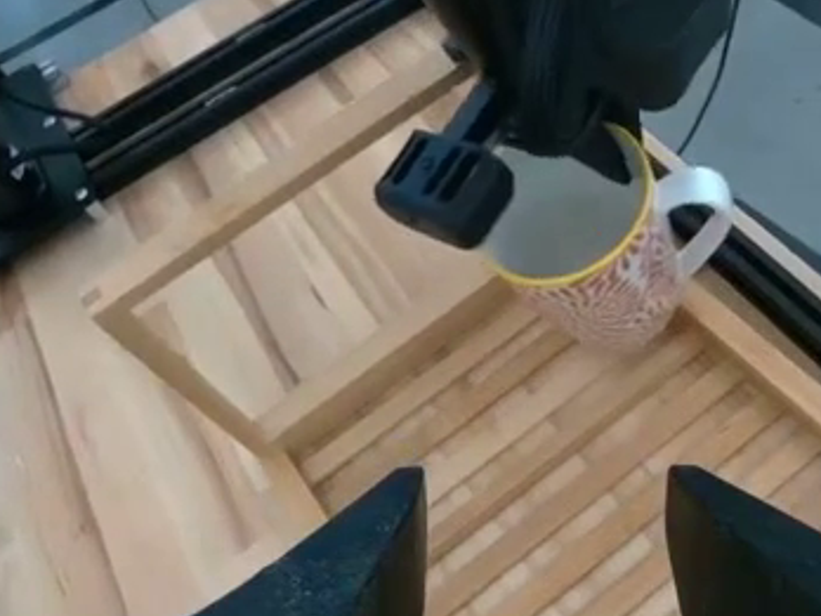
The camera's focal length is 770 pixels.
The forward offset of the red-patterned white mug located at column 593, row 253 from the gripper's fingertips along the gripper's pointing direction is 23.3 cm.
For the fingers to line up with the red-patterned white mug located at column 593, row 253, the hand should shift 3.8 cm to the right.
